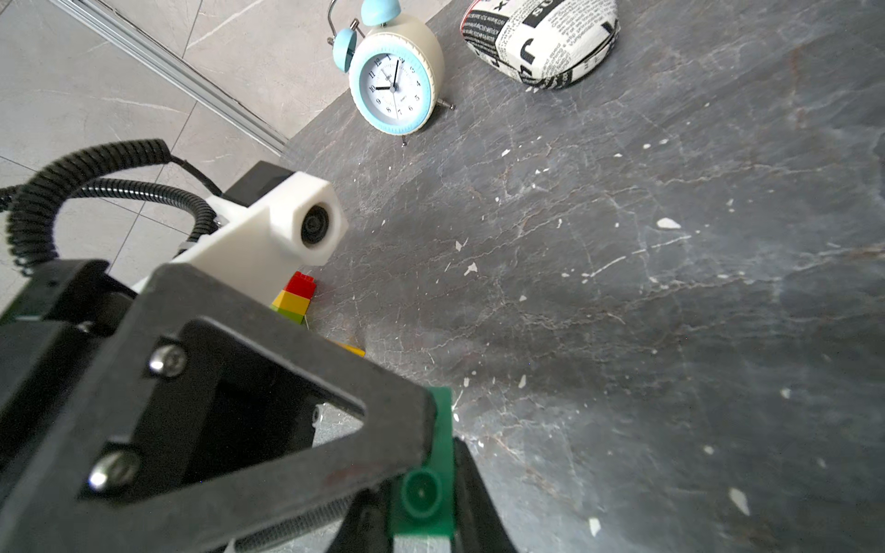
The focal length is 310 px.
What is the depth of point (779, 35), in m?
0.14
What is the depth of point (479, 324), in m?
0.20
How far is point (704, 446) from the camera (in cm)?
11.6
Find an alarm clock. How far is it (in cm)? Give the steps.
Pixel: (394, 67)
Opposite edges: (349, 85), (438, 41)
Size in the image = sqrt((438 - 349)^2 + (85 - 41)^2) = 99 px
Real size ≈ 8.8 cm
Distance from the camera = focal length * real size / size in the image = 310 * 8.8 / 99 = 27.6 cm
